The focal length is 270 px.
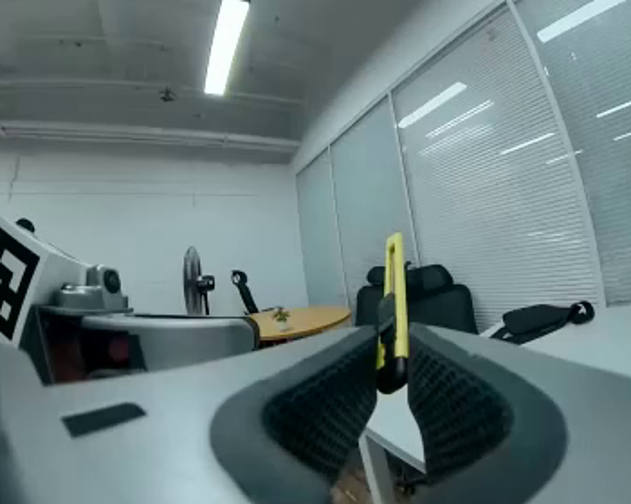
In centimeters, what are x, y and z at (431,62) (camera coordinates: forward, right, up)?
(133.6, 68.4, 120.2)

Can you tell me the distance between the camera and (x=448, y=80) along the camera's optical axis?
1254 mm

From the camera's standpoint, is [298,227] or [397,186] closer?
[397,186]

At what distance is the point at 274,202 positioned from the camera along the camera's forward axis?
3.645m

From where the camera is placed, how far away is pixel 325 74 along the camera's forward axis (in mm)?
2624

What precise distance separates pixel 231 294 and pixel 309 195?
151.8cm

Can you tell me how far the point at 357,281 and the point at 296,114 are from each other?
8.023ft

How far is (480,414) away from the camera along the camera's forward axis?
0.064 m

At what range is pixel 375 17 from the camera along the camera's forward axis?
173.7cm

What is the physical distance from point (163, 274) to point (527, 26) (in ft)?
13.086

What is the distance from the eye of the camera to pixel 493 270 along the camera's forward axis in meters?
1.204

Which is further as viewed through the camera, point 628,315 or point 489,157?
point 489,157

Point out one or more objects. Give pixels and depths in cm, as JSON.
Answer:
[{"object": "knife", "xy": [393, 301], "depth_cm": 12.8}]

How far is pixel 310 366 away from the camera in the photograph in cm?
8.3

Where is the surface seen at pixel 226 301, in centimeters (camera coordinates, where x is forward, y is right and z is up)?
(341.1, -107.5, -60.2)

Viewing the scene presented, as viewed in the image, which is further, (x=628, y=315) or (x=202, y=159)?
(x=202, y=159)

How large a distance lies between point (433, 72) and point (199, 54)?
2.662 metres

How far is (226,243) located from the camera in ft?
11.385
